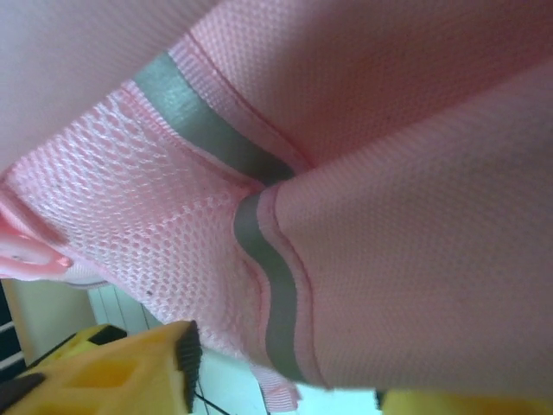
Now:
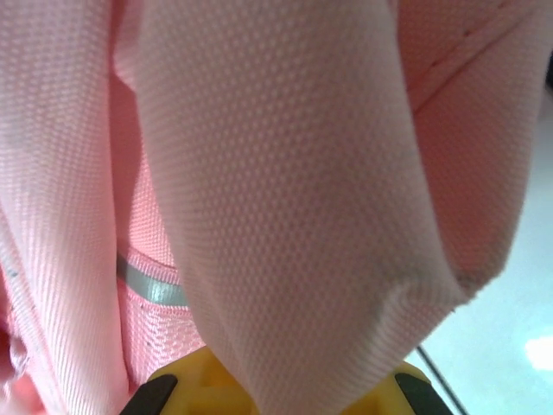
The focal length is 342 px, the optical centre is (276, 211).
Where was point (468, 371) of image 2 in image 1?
out of view
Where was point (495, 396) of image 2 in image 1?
out of view
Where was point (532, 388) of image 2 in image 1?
out of view
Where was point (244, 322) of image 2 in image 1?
moved
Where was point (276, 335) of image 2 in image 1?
moved
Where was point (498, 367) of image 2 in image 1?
out of view
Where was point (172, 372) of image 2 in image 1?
on the gripper
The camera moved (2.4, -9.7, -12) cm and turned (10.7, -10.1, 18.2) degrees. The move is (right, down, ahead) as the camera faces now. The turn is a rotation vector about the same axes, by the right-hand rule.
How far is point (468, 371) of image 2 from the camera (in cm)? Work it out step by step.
Same point in image 1: out of view, so can't triangulate
Estimated depth ≈ 13.6 cm
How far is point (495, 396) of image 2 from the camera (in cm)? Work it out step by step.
Same point in image 1: out of view, so can't triangulate
Estimated depth ≈ 13.1 cm
